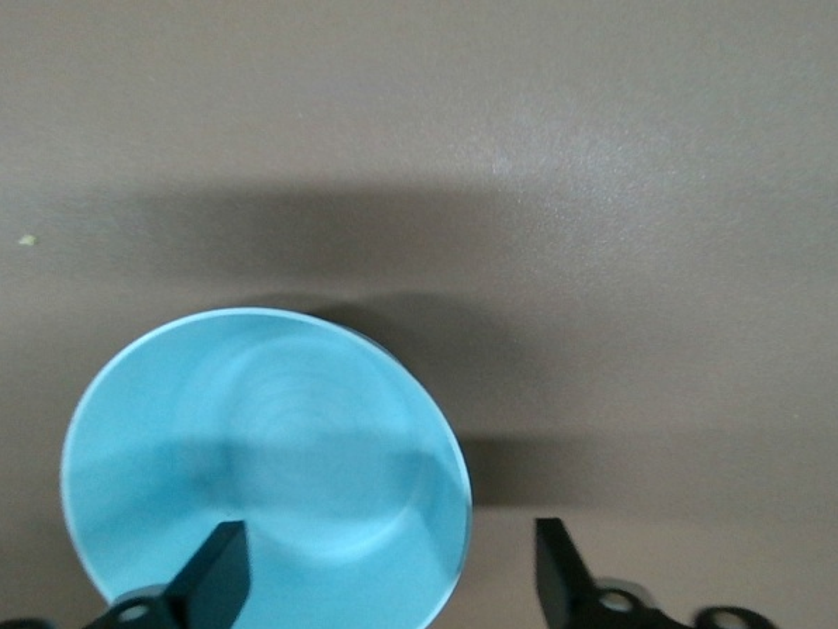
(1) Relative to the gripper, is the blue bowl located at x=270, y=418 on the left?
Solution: yes
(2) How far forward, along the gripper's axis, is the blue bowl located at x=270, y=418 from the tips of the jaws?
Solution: 4.2 centimetres
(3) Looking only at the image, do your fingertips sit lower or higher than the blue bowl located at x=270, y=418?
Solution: lower
